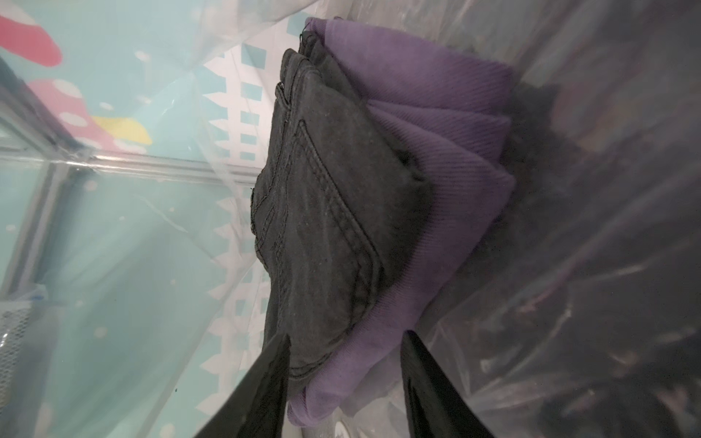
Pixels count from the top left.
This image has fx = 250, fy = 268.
the depth at pixel (180, 383)?
Answer: 43.4 centimeters
At what distance from the camera does pixel (469, 259) appear?
Answer: 10.2 centimeters
Which is nearer to us in this shot, pixel (502, 357) or pixel (216, 131)?
Answer: pixel (502, 357)
What's the camera depth reading for pixel (495, 176)?
Answer: 7.4 centimeters
Work out how far pixel (383, 379) is from the camera's viewpoint.
Answer: 15.6 centimeters
